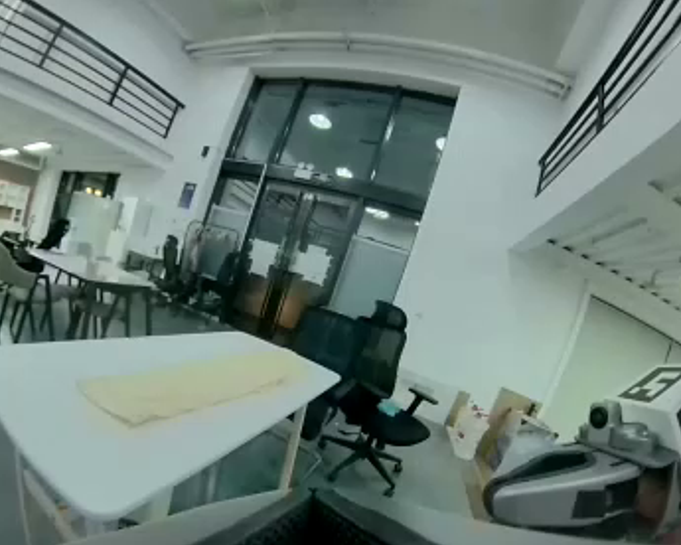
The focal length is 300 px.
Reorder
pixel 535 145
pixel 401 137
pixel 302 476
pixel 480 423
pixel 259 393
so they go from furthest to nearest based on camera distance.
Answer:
1. pixel 401 137
2. pixel 535 145
3. pixel 480 423
4. pixel 302 476
5. pixel 259 393

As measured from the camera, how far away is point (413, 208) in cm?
438.1

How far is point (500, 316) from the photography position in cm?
366.6

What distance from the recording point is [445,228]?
399.3cm

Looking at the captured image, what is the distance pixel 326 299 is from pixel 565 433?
391.7 cm

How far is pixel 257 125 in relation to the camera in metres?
5.348

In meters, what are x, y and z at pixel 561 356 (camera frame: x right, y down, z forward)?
(2.935, 0.959, 3.399)

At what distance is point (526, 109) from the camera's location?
3967 millimetres

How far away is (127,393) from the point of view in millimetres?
524

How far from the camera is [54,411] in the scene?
363mm

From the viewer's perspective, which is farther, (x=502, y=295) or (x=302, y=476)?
(x=502, y=295)

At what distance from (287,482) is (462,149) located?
14.597 feet

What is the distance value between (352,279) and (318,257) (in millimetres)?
611

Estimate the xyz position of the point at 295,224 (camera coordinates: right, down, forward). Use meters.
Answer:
(-0.704, -0.774, 4.751)

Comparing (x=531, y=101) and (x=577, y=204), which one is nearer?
(x=577, y=204)

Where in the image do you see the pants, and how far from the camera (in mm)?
(196, 388), 693 mm

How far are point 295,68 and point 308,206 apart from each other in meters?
2.569

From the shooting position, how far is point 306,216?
4.728m
